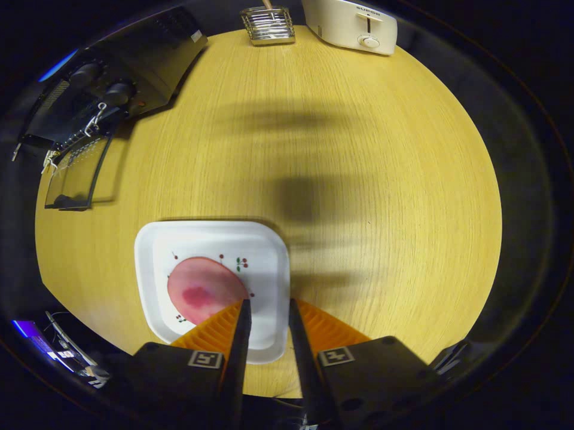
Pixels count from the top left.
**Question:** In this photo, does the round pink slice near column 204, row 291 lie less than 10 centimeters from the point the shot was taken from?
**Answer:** Nope

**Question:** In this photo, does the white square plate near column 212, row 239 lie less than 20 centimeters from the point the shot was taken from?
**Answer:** Yep

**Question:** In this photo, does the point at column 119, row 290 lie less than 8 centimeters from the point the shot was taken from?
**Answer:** Nope

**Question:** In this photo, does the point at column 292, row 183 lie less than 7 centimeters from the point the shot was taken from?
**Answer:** Nope

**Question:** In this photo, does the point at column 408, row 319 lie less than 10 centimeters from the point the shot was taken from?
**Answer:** Nope

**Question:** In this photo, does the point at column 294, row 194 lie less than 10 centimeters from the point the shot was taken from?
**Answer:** Nope

